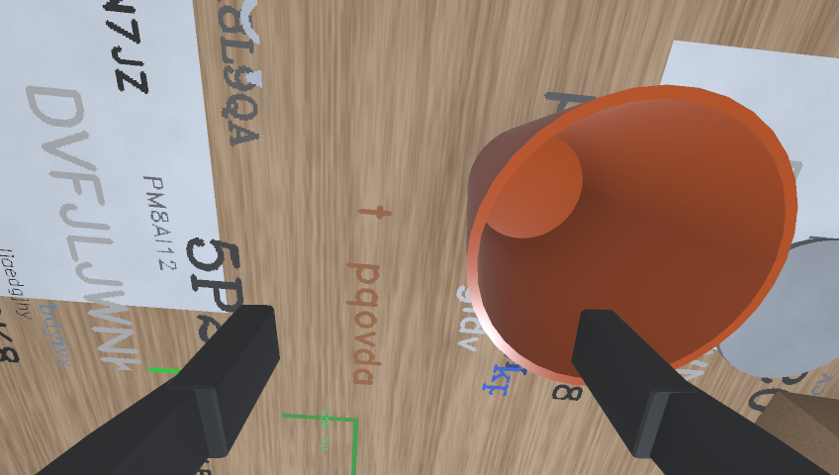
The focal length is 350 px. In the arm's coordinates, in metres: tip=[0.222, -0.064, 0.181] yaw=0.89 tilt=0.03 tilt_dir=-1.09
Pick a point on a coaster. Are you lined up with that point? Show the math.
Coaster: pixel (792, 317)
Spot straight below the gripper: (422, 226)
Offset right in the image ~ 0.223 m
Offset up in the image ~ -0.050 m
Image right, in the arm's axes = (cos(yaw), sin(yaw)) = (cos(0.89), sin(0.89)) = (0.629, 0.777)
Image up, in the arm's axes = (-sin(yaw), cos(yaw)) = (-0.777, 0.629)
Move = offset right * image right + offset up * image up = 0.223 * (0.629, 0.777) + (-0.050) * (-0.777, 0.629) = (0.179, 0.142) m
Target = tip + move = (0.222, -0.064) + (0.179, 0.142) = (0.401, 0.078) m
Length of the move = sqrt(0.179**2 + 0.142**2) = 0.228 m
Lined up (within 0.02 m)? 0.228 >= 0.02, so no
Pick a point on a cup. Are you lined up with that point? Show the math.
Cup: pixel (627, 225)
Spot straight below the gripper: (422, 226)
Offset right in the image ~ 0.086 m
Offset up in the image ~ 0.017 m
Image right, in the arm's axes = (cos(yaw), sin(yaw)) = (cos(0.89), sin(0.89)) = (0.629, 0.777)
Image up, in the arm's axes = (-sin(yaw), cos(yaw)) = (-0.777, 0.629)
Move = offset right * image right + offset up * image up = 0.086 * (0.629, 0.777) + 0.017 * (-0.777, 0.629) = (0.041, 0.078) m
Target = tip + move = (0.222, -0.064) + (0.041, 0.078) = (0.263, 0.014) m
Length of the move = sqrt(0.041**2 + 0.078**2) = 0.088 m
Lined up (within 0.02 m)? 0.088 >= 0.02, so no
